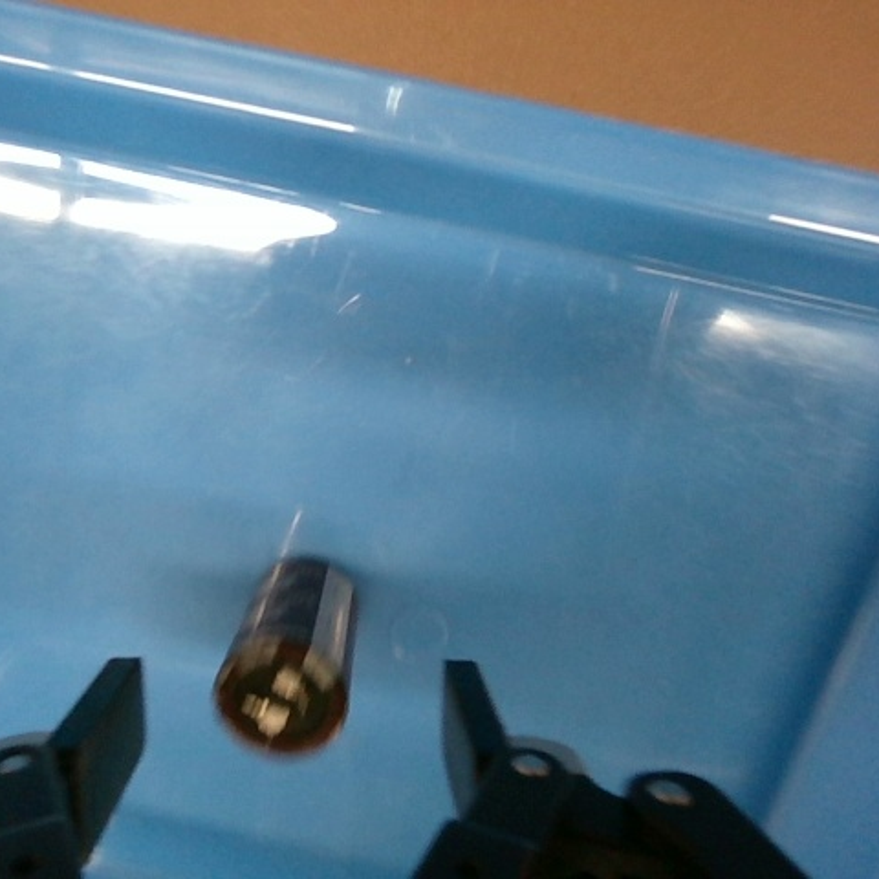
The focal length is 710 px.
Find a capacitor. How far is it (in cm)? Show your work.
Pixel: (284, 656)
Opposite edges: (239, 630), (350, 681)
Size in the image = √((350 − 239)² + (681 − 630)²) = 122 px
True size ≈ 2.8 cm
Distance = focal length × true size ÷ size in the image = 710 × 2.8 ÷ 122 = 16.3 cm
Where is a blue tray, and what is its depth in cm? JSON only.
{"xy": [568, 367], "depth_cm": 17.7}
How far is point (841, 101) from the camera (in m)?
0.158
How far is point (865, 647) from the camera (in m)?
0.189
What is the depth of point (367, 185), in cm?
16.3
